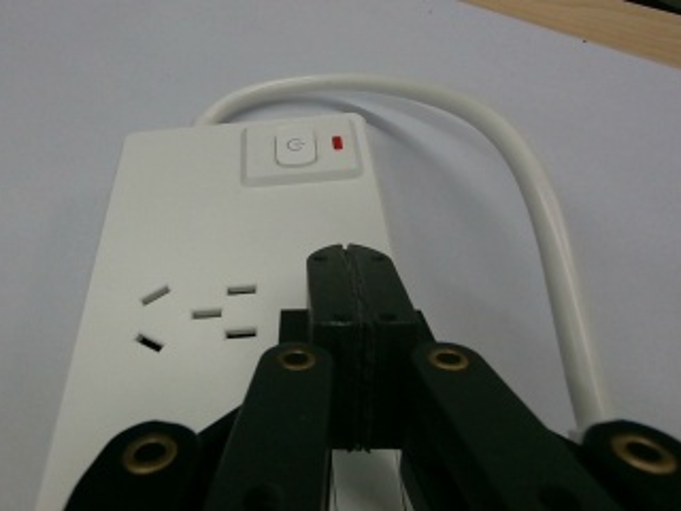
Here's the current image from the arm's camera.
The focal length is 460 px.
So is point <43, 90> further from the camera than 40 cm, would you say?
no

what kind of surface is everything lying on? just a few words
a plain, pale, smooth surface

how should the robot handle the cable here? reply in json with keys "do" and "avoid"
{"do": "grip it gently and move it slowly", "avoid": "yanking, pinching or sharply bending it"}

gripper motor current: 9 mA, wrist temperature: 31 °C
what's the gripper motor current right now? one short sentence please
the gripper motor current is 9 mA.

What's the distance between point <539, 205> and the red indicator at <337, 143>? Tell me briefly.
Around 6.5 cm.

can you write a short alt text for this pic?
a black robot gripper with its jaws closed reaches over a white power strip.

